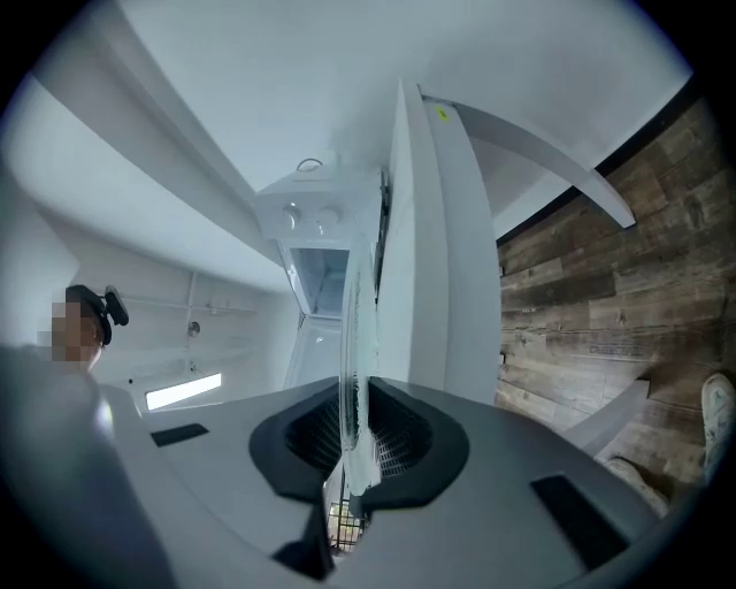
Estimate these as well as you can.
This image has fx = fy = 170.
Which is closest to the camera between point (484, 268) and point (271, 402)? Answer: Looks like point (271, 402).
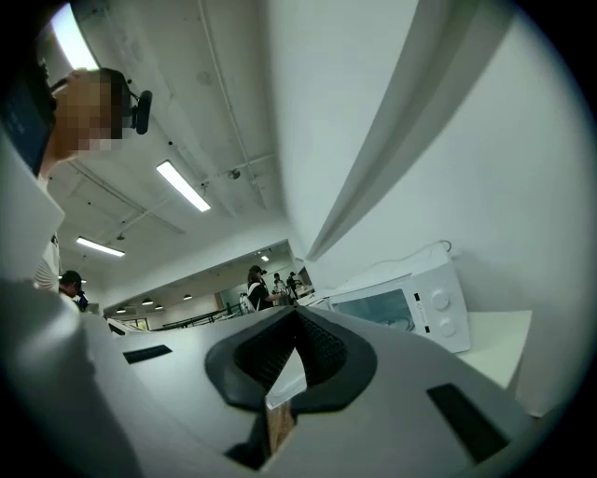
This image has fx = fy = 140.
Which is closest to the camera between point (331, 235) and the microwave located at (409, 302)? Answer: Looks like the microwave located at (409, 302).
